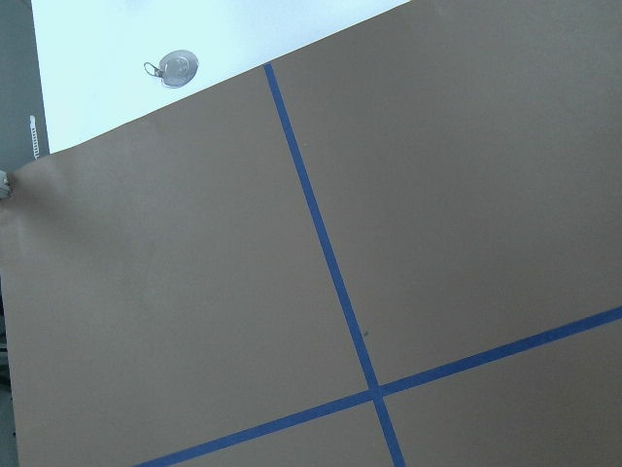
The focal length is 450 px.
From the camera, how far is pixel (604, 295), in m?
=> 0.411m
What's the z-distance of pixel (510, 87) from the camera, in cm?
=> 47.9cm
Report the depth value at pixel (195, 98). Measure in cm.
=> 56.7cm
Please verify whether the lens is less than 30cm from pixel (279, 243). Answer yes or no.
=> No
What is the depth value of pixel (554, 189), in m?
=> 0.444m
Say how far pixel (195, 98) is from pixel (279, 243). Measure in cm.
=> 22.4cm
